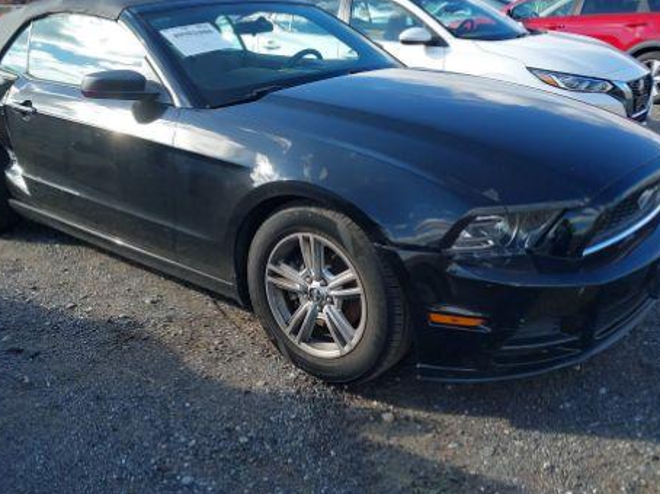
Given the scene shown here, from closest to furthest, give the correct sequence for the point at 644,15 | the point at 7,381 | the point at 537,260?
the point at 537,260 → the point at 7,381 → the point at 644,15

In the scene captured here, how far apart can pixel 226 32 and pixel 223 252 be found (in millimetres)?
1250

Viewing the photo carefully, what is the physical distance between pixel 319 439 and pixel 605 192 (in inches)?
55.0

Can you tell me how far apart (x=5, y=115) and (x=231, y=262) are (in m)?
1.94

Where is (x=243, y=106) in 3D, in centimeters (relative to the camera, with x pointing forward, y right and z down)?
(308, -39, -63)

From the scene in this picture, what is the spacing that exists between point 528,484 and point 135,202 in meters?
2.13

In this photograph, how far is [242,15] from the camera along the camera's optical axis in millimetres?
3745

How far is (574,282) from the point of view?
8.01ft

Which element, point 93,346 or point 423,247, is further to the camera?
point 93,346

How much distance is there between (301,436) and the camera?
268 centimetres

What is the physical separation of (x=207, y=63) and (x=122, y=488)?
6.44 feet

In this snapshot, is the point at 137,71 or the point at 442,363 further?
the point at 137,71

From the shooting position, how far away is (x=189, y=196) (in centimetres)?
310

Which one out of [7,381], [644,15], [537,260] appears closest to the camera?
[537,260]

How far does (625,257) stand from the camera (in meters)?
2.65

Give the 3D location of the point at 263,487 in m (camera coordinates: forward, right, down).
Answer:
(2.44, -0.23, 0.82)

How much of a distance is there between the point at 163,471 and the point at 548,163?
1803 millimetres

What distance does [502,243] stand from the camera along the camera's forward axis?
245 cm

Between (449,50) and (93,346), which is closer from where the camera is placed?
(93,346)

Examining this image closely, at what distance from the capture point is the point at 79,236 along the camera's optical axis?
386 cm

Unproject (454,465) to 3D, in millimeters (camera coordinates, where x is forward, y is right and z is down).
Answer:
(2539, 440, 775)

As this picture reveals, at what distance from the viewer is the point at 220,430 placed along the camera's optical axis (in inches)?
107

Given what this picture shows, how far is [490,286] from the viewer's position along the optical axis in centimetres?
242
